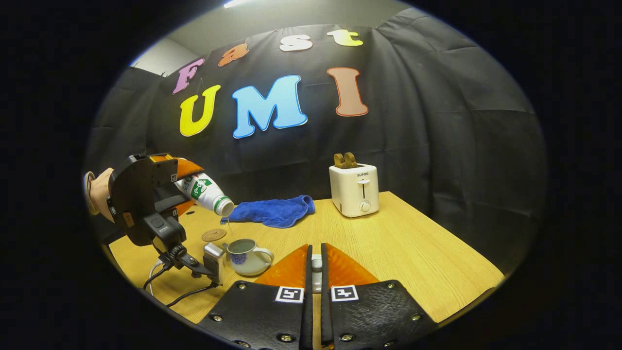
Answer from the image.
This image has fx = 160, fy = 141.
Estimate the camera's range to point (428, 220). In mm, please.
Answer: 320 mm, roughly.
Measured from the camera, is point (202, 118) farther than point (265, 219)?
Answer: yes
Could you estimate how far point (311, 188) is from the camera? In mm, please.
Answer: Its depth is about 721 mm.
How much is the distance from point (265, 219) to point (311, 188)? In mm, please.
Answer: About 280 mm apart.
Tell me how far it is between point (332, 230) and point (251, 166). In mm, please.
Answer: 520 mm
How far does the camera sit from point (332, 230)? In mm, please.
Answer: 410 mm.
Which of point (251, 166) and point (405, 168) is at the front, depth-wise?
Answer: Point (405, 168).
